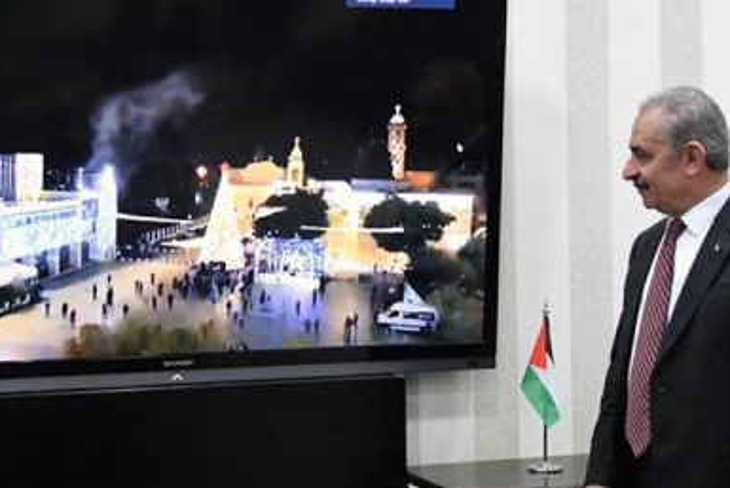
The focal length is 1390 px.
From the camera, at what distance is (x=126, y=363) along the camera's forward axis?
3445 mm

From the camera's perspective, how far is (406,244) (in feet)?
12.0

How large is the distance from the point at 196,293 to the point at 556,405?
100cm

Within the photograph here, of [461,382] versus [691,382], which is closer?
[691,382]

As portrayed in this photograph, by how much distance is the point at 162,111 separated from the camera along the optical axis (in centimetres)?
344

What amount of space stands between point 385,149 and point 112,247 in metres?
0.75

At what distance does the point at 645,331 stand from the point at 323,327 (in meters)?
0.90

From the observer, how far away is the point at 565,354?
4.00 m

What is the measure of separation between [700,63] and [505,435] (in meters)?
1.24

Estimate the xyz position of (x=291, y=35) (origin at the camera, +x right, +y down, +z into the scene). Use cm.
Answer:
(-19, -53, 354)

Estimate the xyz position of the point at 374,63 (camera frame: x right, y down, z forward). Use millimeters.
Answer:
(25, -467, 3606)

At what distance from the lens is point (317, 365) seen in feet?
11.8

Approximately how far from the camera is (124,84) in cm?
340

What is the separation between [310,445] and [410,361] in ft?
1.15

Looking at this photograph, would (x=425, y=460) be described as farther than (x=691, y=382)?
Yes

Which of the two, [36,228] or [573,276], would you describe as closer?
[36,228]

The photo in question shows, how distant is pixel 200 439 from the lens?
348cm

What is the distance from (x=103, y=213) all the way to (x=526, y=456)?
1387 millimetres

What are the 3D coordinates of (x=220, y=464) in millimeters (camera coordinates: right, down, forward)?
(-362, 552, 3501)

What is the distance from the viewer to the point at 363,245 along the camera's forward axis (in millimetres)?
3633

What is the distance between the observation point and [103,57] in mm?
3384
